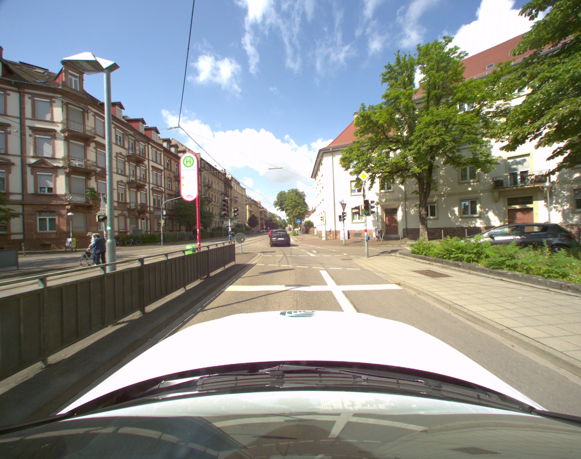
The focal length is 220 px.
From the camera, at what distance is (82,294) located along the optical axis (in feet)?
8.77

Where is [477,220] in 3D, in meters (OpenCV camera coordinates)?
(15.66, -0.63, 18.61)

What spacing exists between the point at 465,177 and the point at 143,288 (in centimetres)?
2442

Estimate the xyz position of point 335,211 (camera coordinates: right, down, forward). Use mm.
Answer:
(4694, -1834, 24742)

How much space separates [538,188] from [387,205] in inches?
421

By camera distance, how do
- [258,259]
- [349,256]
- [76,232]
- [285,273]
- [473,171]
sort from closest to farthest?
[285,273] < [258,259] < [349,256] < [473,171] < [76,232]

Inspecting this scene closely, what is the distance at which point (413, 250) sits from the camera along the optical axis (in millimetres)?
10317

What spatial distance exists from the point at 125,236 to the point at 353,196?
1078 inches

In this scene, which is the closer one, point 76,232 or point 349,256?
point 349,256

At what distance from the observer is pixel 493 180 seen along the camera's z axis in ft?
58.0

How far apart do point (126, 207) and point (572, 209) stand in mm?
44100

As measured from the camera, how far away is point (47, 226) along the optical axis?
21.6m

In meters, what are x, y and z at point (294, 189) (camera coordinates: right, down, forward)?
(0.10, -11.66, 66.10)

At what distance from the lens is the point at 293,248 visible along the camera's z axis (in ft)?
58.3

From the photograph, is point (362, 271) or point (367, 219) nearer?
point (362, 271)

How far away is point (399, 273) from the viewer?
7168 mm

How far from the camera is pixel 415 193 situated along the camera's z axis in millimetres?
21248

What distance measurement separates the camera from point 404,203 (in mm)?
21733

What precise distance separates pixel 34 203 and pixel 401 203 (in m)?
35.9

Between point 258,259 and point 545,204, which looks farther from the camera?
point 545,204

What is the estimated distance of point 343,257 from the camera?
1178cm

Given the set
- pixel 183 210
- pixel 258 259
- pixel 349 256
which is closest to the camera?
pixel 258 259

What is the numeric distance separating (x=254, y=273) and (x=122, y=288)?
4.64 meters
